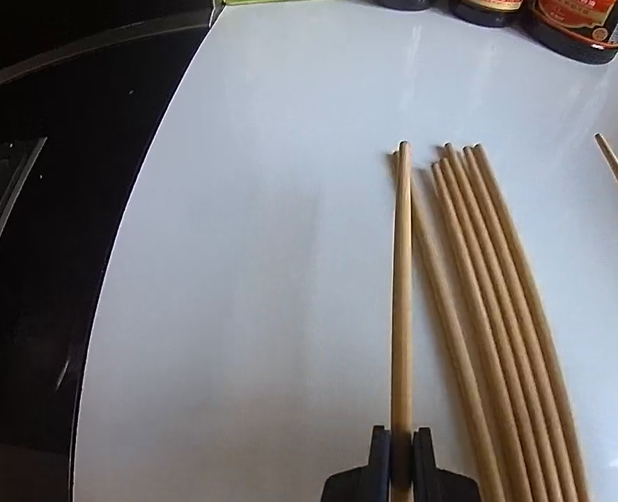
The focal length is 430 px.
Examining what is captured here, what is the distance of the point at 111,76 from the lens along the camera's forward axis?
1.040ft

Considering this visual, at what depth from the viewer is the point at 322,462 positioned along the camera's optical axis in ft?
0.508

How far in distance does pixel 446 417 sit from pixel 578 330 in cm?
8.3

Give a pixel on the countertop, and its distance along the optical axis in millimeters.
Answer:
(276, 256), 207 millimeters

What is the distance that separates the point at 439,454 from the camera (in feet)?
0.499

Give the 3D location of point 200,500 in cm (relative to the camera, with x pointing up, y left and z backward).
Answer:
(-9.8, 4.9, -15.0)

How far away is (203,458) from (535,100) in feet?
1.013

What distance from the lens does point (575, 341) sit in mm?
173

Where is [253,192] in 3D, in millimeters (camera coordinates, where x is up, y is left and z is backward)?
(32, 31, -230)

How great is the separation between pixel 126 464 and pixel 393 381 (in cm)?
12.5

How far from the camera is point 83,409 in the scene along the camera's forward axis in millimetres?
174

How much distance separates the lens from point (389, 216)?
0.216m

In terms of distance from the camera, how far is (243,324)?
0.190 m

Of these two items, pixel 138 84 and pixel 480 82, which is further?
pixel 138 84

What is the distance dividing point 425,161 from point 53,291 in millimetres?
222

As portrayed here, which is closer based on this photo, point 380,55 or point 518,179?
point 518,179

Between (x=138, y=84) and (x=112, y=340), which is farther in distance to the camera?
(x=138, y=84)

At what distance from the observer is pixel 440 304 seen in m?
0.186
